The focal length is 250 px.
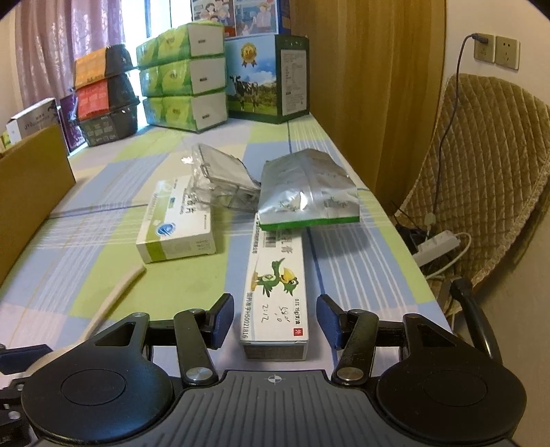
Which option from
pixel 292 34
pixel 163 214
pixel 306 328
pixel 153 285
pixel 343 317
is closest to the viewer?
pixel 343 317

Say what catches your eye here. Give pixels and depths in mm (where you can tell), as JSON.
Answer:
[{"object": "power strip", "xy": [437, 244], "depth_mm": 540}, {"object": "silver foil pouch", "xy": [306, 193], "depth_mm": 202}, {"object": "white-green medicine box", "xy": [177, 224], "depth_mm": 224}, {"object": "green bird", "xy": [289, 285], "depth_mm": 163}, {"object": "quilted chair", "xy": [488, 179], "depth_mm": 437}, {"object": "clear plastic bag", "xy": [220, 182]}]

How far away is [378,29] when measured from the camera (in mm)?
496

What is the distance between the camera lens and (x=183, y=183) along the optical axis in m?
0.282

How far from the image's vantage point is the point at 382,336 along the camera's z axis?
86 millimetres

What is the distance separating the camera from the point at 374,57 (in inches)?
21.90

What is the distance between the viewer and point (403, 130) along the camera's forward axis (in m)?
0.710

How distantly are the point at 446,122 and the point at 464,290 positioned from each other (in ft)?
1.936

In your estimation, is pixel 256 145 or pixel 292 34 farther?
pixel 292 34

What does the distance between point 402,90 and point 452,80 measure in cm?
17.3

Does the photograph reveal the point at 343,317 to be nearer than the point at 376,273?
Yes

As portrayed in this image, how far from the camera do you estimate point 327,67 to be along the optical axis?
0.579m

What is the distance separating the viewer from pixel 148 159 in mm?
421

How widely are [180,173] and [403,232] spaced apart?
22.88 inches

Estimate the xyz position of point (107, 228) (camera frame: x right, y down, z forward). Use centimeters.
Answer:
(-20.5, -1.2, 26.7)

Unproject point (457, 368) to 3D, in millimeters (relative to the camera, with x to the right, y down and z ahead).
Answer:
(49, 35, 50)

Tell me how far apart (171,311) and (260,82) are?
488mm

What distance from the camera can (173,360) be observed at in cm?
13.8
